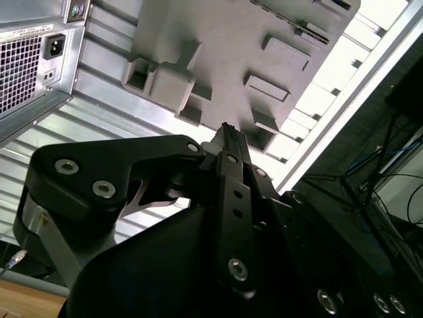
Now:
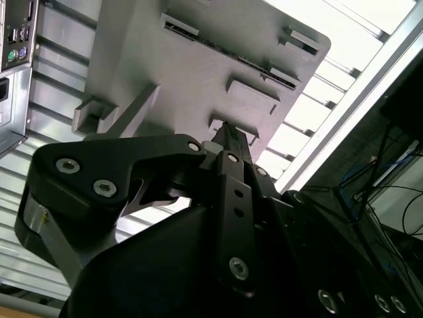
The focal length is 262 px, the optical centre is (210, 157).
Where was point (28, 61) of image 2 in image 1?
[83, 19]
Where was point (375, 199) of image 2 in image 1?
[381, 187]
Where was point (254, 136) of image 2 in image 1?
[286, 93]
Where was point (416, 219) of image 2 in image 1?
[420, 208]
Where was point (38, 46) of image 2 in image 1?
[92, 5]
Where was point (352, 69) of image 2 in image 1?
[378, 28]
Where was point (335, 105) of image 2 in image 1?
[360, 64]
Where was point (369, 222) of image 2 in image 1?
[375, 211]
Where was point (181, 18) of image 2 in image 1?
out of view
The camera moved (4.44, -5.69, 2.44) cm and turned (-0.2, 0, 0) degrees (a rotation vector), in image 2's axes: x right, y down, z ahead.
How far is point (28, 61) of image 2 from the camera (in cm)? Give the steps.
Match in image 1: (83, 19)
Lens distortion: small
Corrected for the turn = (83, 19) rotated by (0.2, 0, 0) degrees = (83, 18)
Parallax in x = 83 - 28 = 55 px
Pixels from centre = 83 - 210 = -127 px
Depth = (focal length · move right - pixels from centre · move ahead) / parallax = (262 · 4.44 - (-127) · 2.44) / 55 = (1163.28 - (-309.88)) / 55 = 1473.16 / 55 = 26.8 cm
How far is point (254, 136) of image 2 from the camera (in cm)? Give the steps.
Match in image 1: (286, 93)
Lens distortion: small
Corrected for the turn = (286, 93) rotated by (0.2, 0, 0) degrees = (286, 92)
Parallax in y = 92 - 136 = -44 px
Pixels from centre = 92 - 157 = -65 px
Depth = (focal length · move down - pixels from centre · move ahead) / parallax = (262 · (-5.69) - (-65) · 2.44) / (-44) = (-1490.78 - (-158.6)) / (-44) = -1332.18 / (-44) = 30.3 cm
